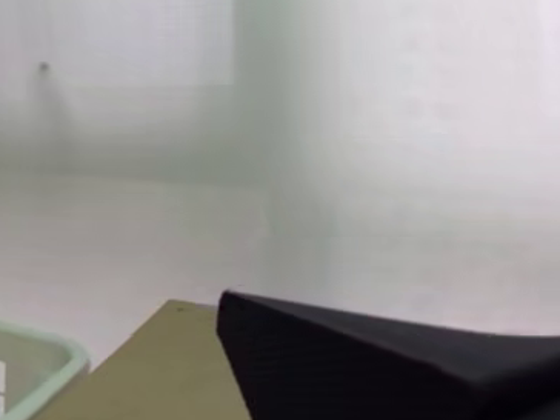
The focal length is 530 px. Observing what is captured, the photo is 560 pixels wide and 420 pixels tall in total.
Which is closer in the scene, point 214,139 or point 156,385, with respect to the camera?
point 156,385

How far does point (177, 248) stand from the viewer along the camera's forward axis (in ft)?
2.08

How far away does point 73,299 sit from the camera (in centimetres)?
66.0

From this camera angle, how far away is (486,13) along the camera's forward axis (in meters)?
0.55

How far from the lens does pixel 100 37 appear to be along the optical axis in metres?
0.60

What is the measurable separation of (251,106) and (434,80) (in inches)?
8.48

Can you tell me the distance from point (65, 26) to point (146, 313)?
0.38m

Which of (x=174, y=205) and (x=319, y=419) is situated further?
(x=174, y=205)

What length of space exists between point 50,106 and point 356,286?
44.0 cm

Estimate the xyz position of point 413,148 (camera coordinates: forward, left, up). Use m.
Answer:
(0.588, -0.154, 0.064)

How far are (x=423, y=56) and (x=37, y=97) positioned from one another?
48.1cm

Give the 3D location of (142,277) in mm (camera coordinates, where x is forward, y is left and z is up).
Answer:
(643, 169, -85)

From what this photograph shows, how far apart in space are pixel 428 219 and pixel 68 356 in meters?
0.41

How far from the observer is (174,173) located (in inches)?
24.34

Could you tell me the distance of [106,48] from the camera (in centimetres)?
59.9

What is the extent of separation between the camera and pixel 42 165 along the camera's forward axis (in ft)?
2.08

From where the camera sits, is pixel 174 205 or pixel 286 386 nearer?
pixel 286 386

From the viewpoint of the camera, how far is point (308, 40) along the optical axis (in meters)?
0.58

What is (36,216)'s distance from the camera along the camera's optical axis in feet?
2.12

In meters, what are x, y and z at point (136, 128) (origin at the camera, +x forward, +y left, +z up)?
(0.613, 0.170, 0.098)

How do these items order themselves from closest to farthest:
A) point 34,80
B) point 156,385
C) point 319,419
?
point 319,419, point 156,385, point 34,80

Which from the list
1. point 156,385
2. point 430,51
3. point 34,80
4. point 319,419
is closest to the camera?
point 319,419

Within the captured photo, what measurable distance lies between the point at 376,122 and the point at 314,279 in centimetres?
18.8
